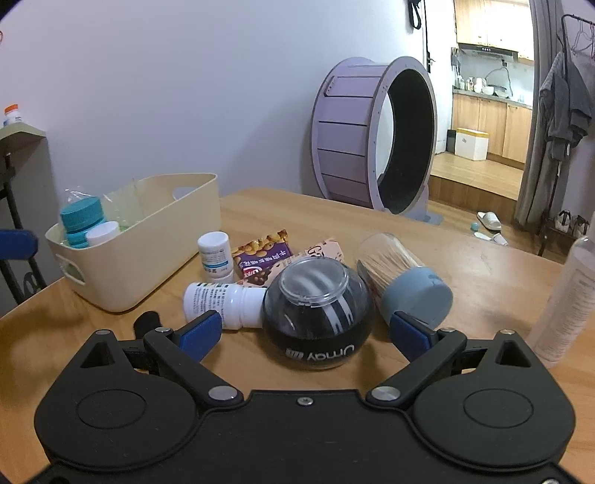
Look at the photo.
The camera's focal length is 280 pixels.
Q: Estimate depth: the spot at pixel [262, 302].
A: 181 millimeters
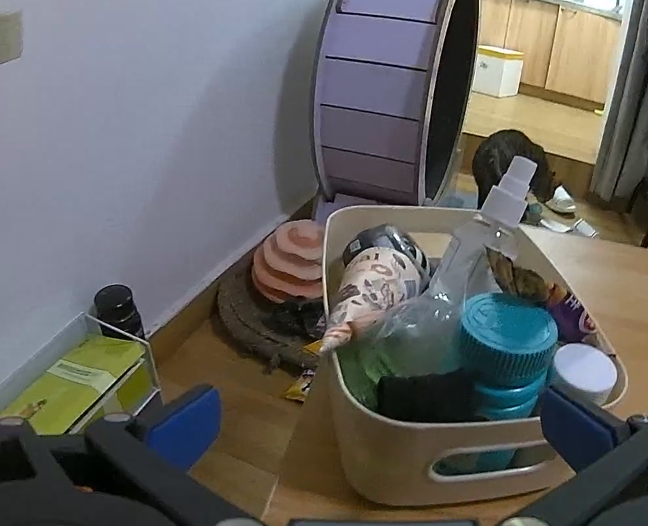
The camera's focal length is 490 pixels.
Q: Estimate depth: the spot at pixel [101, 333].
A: 743 millimeters
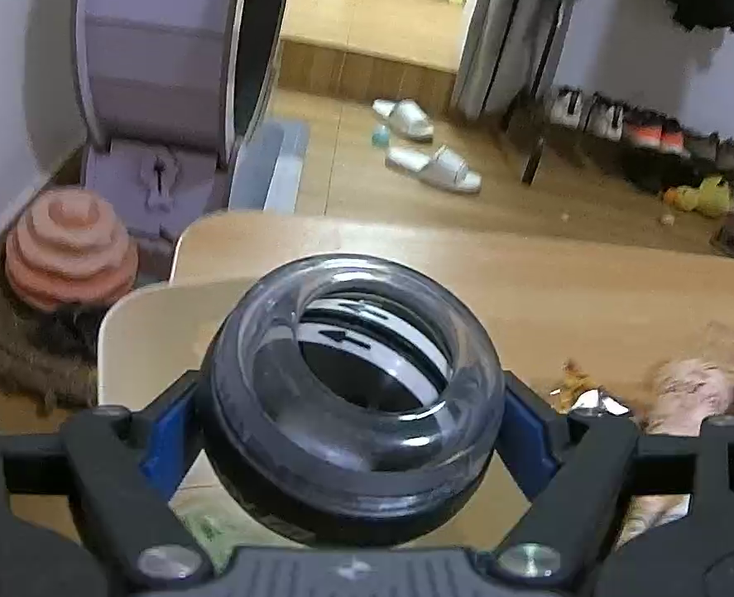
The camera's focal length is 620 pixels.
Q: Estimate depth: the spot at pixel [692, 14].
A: 1646 millimeters
